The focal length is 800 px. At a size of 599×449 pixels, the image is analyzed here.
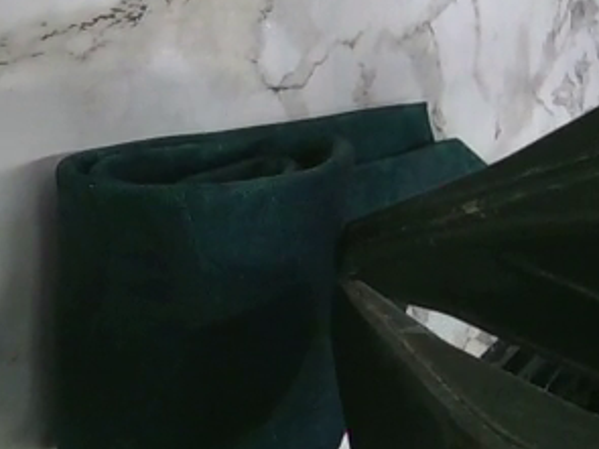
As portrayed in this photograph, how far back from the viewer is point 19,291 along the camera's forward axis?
0.519 ft

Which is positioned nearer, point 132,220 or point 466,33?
point 132,220

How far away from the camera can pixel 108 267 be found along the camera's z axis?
14.7 cm

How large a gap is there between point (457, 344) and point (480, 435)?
0.995 ft

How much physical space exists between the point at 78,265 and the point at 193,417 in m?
0.037

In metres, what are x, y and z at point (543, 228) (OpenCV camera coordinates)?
(0.048, 0.001, 0.166)

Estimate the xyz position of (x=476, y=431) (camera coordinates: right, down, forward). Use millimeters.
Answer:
(17, 21, 83)

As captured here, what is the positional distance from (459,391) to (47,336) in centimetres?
10.2

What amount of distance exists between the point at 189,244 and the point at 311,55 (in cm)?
11.1

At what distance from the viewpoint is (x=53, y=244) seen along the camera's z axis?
6.46 inches

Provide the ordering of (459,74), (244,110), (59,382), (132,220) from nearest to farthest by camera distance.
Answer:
(132,220)
(59,382)
(244,110)
(459,74)

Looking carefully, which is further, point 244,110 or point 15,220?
point 244,110

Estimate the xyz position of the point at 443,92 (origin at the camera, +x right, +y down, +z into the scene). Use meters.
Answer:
(0.056, -0.052, 0.323)

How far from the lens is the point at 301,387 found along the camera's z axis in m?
0.166

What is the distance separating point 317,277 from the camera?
0.167 metres

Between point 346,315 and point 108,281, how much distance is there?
0.045 m

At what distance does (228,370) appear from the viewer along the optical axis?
6.04 inches

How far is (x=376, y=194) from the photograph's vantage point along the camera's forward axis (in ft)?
0.770

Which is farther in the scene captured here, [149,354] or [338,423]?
[338,423]

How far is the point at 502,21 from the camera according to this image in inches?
14.47

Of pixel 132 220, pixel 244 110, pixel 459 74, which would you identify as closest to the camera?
pixel 132 220

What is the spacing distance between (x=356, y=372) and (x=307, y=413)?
0.129 ft

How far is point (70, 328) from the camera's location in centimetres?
15.6
